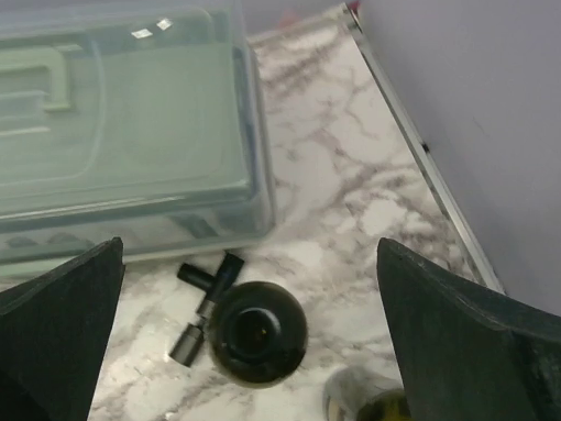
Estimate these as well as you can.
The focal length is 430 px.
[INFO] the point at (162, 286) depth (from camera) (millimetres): 496
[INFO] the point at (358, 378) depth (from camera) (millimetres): 393
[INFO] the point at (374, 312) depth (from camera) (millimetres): 496
